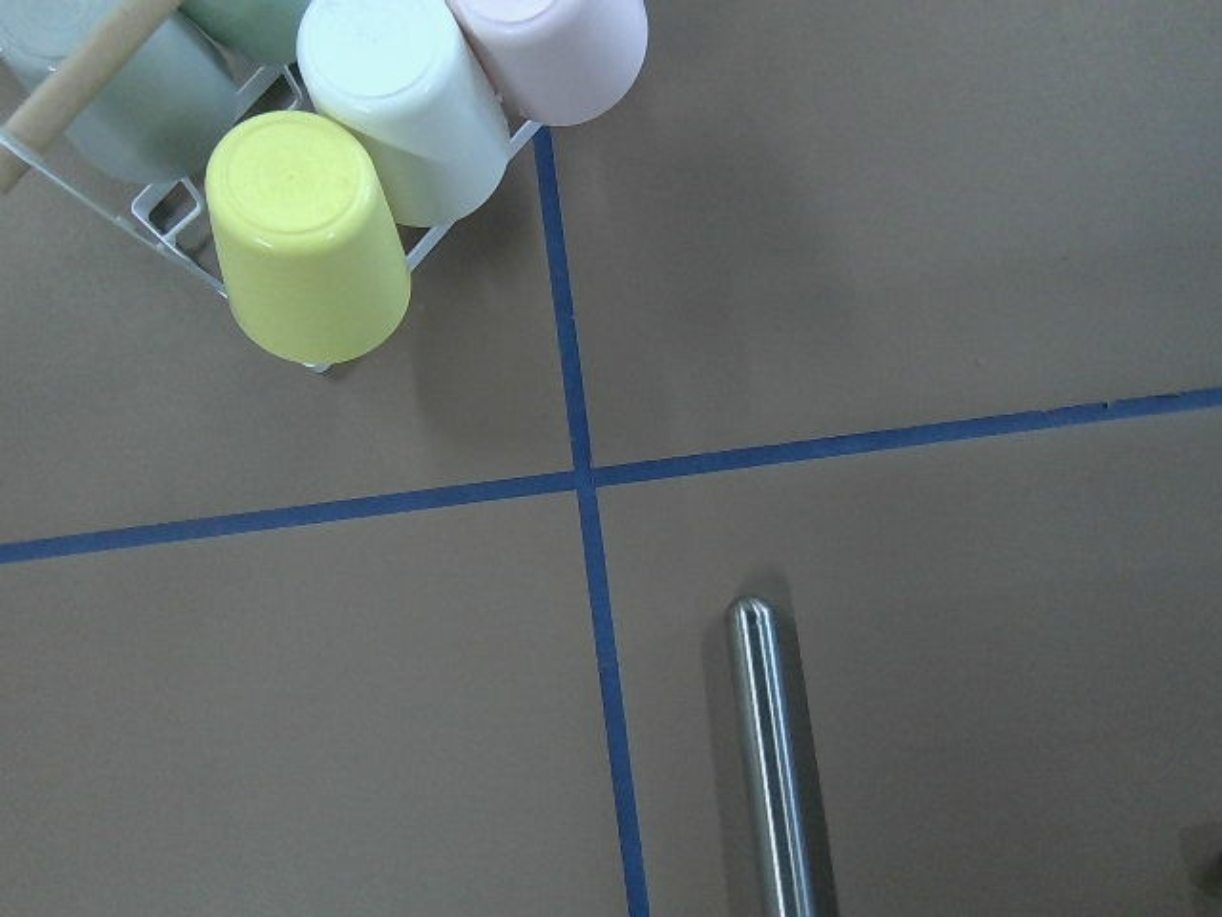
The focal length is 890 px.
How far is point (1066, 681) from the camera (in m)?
0.432
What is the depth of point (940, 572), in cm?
43.9
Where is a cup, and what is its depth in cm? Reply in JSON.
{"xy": [302, 228], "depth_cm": 30.4}
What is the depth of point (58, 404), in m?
0.459
